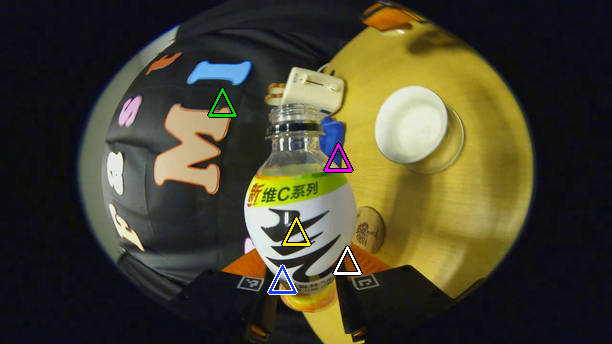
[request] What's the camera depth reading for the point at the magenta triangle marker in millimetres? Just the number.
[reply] 403
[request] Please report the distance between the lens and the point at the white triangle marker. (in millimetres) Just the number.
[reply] 94
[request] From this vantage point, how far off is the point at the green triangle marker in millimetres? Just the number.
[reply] 550
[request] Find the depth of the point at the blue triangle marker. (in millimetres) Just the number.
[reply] 80
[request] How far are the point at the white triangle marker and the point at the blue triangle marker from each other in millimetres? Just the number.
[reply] 50
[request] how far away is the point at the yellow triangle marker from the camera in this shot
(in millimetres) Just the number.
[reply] 70
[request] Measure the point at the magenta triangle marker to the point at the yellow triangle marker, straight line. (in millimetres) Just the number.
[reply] 355
